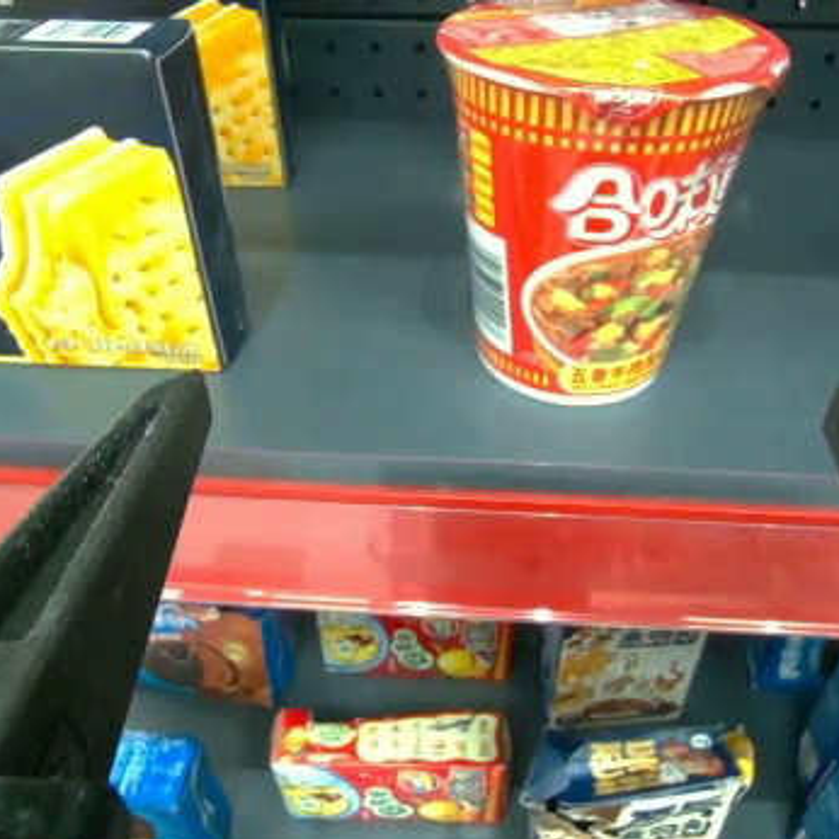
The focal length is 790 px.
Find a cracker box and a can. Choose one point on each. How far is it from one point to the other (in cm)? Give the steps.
Cracker box: at (394, 767), depth ≈ 49.9 cm
Can: at (614, 93), depth ≈ 17.9 cm
Gap in the image plane ≈ 29.3 cm
Depth gap = 49.9 − 17.9 = 32.0 cm
Straight-line distance = √(gap in the image plane² + depth gap²) = √(29.3² + 32.0²) = 43.4 cm
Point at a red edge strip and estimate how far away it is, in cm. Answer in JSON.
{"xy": [597, 558], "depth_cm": 23.3}
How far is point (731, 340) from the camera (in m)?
0.28
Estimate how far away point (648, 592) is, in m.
0.24
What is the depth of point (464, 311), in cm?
29.2
